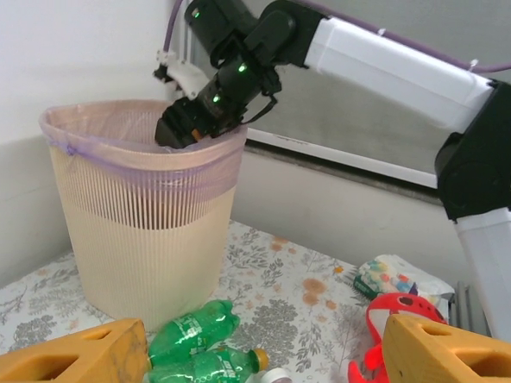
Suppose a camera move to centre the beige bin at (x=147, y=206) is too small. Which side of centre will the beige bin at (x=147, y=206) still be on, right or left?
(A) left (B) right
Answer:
A
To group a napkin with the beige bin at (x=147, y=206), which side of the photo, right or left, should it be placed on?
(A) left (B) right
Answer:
A
